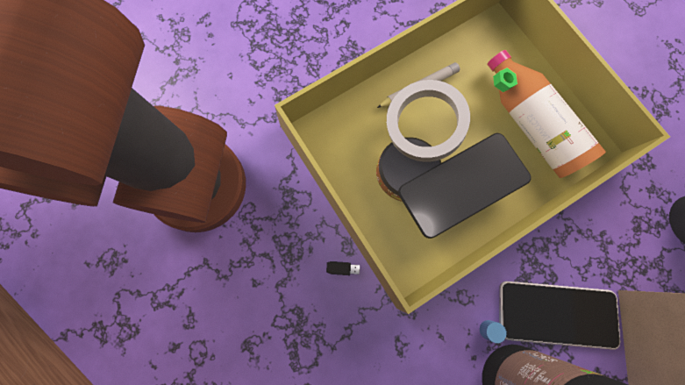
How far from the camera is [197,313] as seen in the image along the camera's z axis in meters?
0.520

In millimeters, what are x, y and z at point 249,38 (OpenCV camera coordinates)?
(-143, -237, 602)

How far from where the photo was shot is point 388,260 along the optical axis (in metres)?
0.543

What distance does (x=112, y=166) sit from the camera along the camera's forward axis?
317 mm

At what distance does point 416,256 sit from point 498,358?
15.5cm

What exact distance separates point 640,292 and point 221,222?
1.761 ft

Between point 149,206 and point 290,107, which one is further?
point 290,107

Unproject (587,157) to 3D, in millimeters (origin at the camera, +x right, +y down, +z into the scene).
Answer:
(309, -45, 521)

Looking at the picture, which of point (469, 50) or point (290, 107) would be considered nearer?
point (290, 107)

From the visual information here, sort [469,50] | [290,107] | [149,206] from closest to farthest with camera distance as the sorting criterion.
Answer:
[149,206], [290,107], [469,50]

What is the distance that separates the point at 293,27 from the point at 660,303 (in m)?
0.601

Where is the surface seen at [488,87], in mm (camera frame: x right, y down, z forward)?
(217, -156, 601)

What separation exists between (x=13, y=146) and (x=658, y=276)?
0.711 m

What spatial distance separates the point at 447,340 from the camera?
1.739 ft

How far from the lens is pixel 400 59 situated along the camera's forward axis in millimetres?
601

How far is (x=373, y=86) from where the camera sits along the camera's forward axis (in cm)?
59.2

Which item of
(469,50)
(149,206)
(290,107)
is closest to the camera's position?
(149,206)

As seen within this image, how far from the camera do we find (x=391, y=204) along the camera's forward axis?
0.559 m

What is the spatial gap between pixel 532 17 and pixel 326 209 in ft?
1.347

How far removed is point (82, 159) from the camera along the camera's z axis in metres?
0.240

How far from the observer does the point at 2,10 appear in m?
0.214

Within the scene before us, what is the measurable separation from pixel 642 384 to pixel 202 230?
0.579m
